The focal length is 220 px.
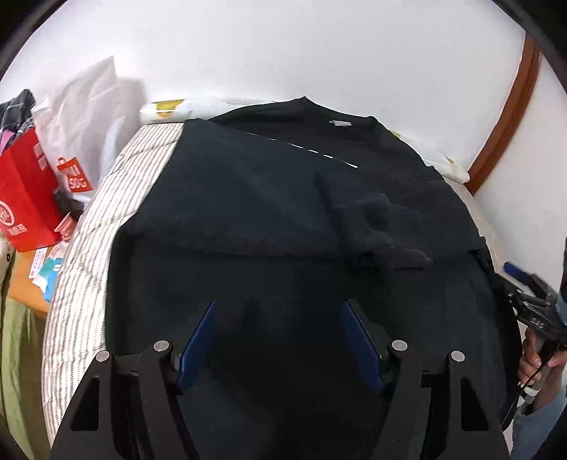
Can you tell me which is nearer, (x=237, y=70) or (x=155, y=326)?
(x=155, y=326)

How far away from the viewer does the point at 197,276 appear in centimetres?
16.6

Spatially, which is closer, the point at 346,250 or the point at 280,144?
the point at 346,250

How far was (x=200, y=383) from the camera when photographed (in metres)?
0.122

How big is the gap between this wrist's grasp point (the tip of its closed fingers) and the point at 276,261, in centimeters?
6.5

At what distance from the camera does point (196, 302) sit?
0.505 feet

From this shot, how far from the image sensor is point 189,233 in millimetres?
172

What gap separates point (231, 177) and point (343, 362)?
0.683 feet

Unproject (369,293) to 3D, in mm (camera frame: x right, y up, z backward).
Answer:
(83, -45, -188)

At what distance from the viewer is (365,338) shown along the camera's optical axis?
3.06 inches

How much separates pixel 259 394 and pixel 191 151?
266 mm

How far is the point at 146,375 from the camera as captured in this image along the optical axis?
0.172ft

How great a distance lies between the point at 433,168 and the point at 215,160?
46.7 cm

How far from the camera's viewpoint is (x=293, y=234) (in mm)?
210

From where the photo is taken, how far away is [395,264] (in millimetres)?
206

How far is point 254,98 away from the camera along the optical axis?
353 mm

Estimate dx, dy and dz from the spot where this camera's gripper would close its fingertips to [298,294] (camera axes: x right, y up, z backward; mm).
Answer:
(15, -6, -48)

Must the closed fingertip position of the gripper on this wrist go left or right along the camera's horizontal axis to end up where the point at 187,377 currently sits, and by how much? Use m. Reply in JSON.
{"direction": "left", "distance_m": 0.034}

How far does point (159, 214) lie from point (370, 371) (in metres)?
0.197

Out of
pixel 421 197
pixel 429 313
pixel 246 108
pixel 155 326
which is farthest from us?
pixel 246 108

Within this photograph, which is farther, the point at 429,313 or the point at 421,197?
the point at 421,197

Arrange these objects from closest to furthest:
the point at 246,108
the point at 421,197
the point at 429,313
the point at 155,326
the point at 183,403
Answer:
1. the point at 183,403
2. the point at 155,326
3. the point at 429,313
4. the point at 421,197
5. the point at 246,108

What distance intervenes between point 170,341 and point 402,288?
0.209m

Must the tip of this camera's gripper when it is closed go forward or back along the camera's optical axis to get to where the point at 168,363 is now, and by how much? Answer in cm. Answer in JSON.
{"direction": "back", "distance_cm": 6.8}

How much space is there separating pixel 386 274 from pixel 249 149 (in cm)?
22.6

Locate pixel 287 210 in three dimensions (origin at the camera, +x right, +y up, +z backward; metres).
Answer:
(0.007, 0.037, -0.226)

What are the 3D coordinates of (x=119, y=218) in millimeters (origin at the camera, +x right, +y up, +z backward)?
(-183, 31, -195)
